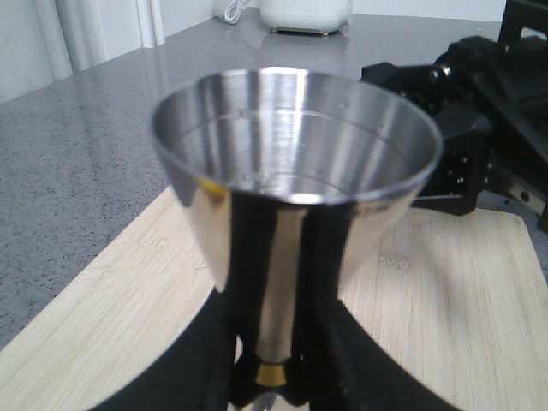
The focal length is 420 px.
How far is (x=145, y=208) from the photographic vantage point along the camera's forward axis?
359 mm

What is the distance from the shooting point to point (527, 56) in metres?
0.22

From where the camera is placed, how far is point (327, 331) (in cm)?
8.4

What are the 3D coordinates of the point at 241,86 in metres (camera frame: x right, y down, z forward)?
(-0.008, -0.025, 0.103)

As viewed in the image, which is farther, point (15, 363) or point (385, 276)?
point (385, 276)

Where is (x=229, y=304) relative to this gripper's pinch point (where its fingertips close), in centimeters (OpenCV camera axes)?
(-0.9, -1.0, -3.3)

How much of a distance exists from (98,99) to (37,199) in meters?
0.26

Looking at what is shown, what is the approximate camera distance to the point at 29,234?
0.33 m

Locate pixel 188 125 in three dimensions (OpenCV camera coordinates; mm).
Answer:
(-19, -14, 93)

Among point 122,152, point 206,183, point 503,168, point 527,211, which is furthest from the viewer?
point 122,152

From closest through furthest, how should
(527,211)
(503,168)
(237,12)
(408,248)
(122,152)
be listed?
(503,168), (408,248), (527,211), (122,152), (237,12)

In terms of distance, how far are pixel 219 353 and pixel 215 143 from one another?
0.157 feet

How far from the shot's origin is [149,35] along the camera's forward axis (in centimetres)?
84.5

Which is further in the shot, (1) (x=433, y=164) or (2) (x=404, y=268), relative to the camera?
(2) (x=404, y=268)

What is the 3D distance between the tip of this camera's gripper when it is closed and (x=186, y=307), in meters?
0.14

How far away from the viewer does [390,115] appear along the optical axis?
0.318 ft

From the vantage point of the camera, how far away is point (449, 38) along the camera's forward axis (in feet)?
3.25

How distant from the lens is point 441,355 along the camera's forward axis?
8.50 inches

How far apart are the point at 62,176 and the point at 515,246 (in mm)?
385

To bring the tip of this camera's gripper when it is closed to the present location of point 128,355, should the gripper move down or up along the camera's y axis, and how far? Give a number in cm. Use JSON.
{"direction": "down", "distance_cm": 5.1}

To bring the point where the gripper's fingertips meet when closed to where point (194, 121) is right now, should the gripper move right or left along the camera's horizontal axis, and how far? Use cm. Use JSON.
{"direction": "left", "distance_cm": 1.7}

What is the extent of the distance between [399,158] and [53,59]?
68.0cm

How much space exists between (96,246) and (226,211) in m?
0.28

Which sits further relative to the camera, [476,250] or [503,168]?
[476,250]

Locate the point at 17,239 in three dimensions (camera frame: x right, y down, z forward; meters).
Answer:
(-0.193, 0.038, 0.320)

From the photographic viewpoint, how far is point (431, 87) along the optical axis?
0.786 ft

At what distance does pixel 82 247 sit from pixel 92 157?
0.15 metres
